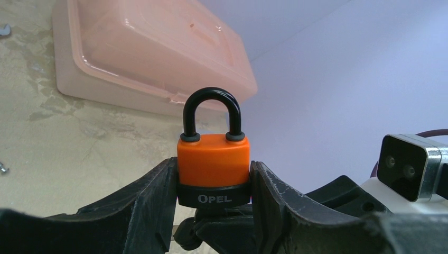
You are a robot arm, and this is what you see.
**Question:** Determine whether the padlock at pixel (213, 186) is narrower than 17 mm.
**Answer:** No

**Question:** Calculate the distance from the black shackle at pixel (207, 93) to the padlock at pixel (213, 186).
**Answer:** The distance is about 51 mm.

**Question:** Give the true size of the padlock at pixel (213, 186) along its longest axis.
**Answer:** Around 66 mm, longest side.

